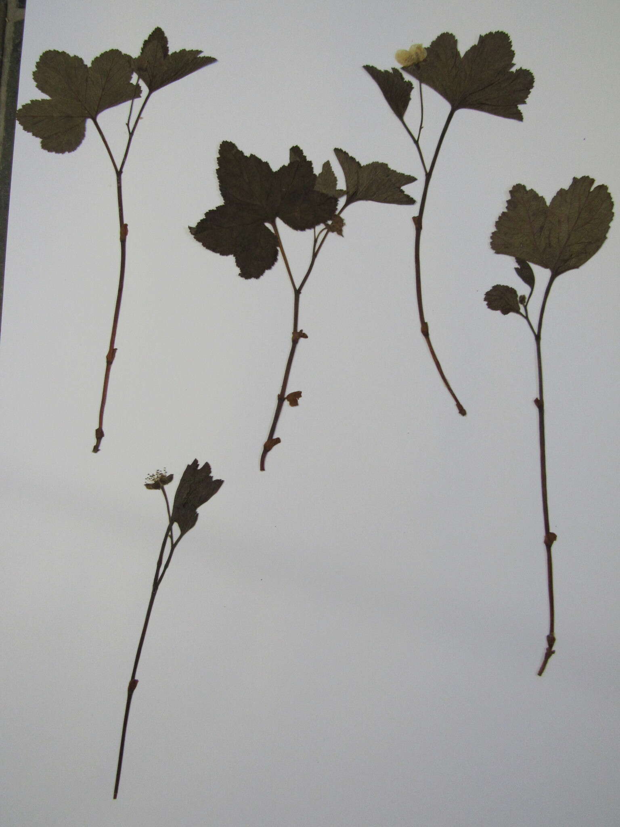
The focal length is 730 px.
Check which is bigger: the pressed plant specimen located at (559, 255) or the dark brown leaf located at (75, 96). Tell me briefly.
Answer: The pressed plant specimen is bigger.
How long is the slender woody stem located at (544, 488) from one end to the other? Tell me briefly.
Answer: I'd put the slender woody stem located at (544, 488) at 17.6 centimetres.
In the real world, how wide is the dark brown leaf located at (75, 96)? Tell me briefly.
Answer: Roughly 3.9 centimetres.
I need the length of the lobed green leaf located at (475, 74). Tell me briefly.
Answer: About 5.8 centimetres, I think.
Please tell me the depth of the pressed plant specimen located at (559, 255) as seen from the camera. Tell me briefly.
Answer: Maybe 33.0 centimetres.
